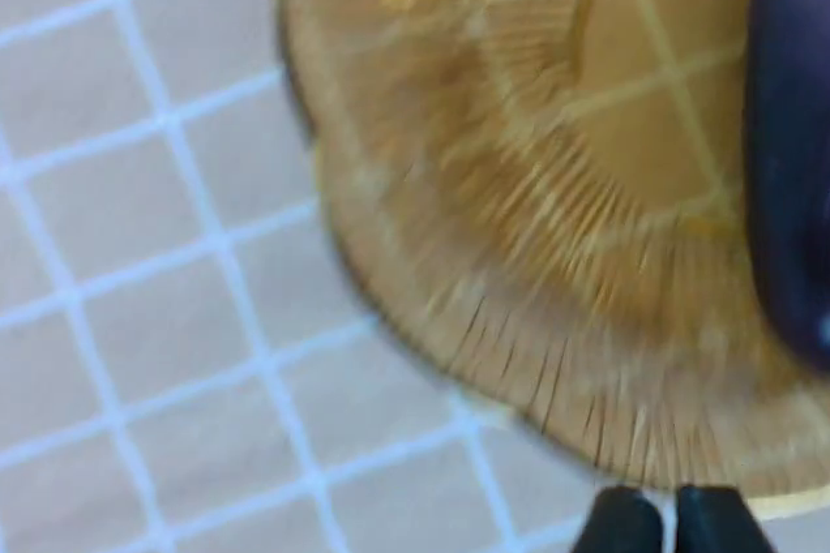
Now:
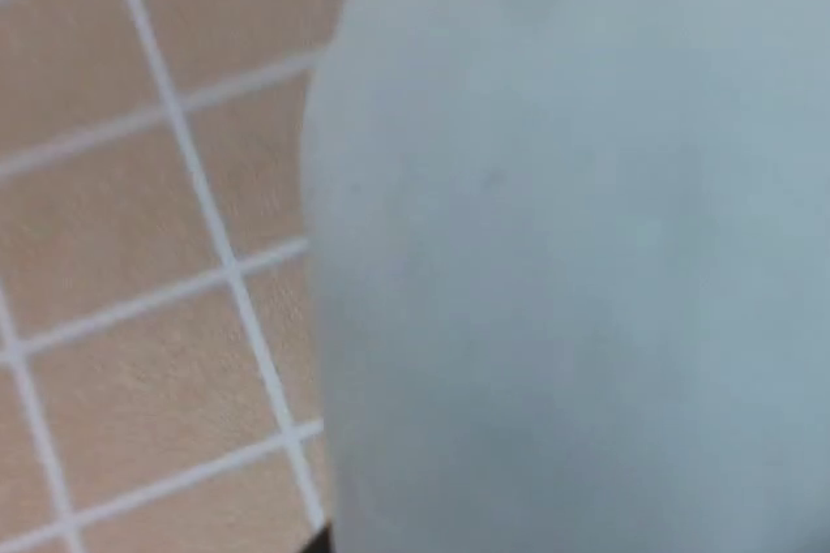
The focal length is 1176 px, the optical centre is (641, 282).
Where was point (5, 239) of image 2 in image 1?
out of view
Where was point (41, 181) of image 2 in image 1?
out of view
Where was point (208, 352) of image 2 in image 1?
out of view
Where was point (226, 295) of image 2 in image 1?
out of view
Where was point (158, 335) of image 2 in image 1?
out of view
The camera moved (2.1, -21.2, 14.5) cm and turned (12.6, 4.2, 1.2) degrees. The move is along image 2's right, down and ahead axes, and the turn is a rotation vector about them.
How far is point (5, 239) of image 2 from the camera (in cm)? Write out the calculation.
Same point in image 1: out of view, so can't triangulate
Depth ≈ 24.5 cm
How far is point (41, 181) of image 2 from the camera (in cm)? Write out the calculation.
Same point in image 1: out of view, so can't triangulate
Depth ≈ 24.7 cm
